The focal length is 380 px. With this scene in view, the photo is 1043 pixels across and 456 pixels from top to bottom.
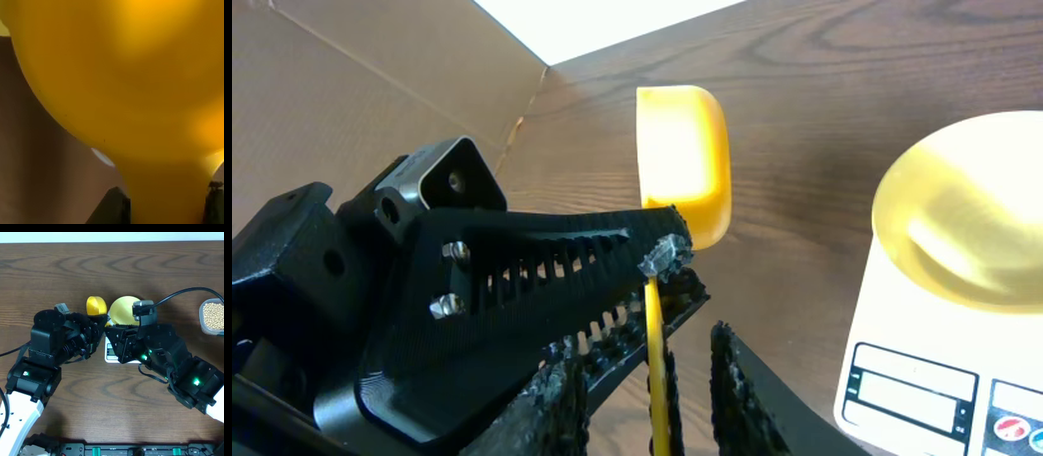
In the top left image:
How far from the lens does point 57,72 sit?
3.59 inches

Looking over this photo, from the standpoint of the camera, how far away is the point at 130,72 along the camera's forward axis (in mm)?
99

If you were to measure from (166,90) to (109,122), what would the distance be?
0.018 meters

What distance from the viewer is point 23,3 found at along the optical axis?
0.287ft

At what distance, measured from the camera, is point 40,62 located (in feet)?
0.293

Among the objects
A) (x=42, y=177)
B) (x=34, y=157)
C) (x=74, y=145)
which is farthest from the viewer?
(x=74, y=145)

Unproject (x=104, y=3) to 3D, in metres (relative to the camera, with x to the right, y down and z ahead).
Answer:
(-0.002, -0.029, 0.098)

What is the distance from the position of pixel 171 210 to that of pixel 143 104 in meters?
0.027

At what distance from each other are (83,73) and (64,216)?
56.8 centimetres

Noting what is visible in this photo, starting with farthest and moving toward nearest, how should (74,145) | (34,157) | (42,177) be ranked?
(74,145), (42,177), (34,157)

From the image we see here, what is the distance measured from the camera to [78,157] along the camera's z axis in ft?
1.941

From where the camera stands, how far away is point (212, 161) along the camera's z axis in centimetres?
8.3

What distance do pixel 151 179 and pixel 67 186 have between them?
529mm

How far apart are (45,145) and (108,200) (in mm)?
424

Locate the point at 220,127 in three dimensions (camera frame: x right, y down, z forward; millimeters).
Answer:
(26, 4, 86)

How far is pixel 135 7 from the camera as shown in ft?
0.321

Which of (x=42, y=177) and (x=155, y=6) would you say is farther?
(x=42, y=177)

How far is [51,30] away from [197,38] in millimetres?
37

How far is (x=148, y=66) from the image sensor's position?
3.87 inches

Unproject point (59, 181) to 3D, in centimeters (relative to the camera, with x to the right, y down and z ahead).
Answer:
(-7.3, 10.0, 57.4)

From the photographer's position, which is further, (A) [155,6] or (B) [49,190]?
(B) [49,190]

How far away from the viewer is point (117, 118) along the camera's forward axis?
92 mm

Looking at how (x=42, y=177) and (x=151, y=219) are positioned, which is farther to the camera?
(x=42, y=177)
